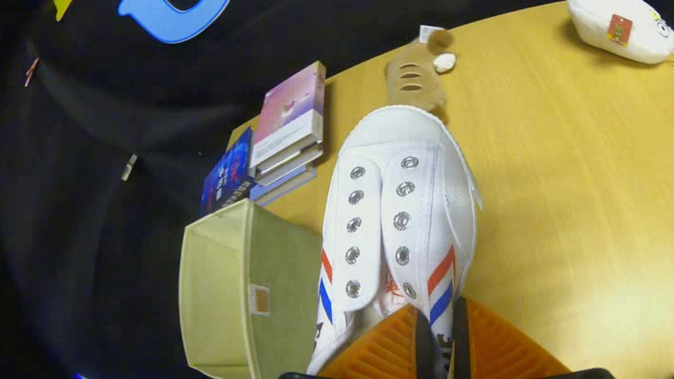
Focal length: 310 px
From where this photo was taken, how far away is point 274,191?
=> The depth is 24 in.
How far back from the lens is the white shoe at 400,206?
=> I'd estimate 5 in.
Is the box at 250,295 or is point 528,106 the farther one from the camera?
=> That would be point 528,106.
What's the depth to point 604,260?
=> It's 9 in away.
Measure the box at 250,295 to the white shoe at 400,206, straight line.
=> approx 10 in
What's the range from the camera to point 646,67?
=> Maybe 10 in.
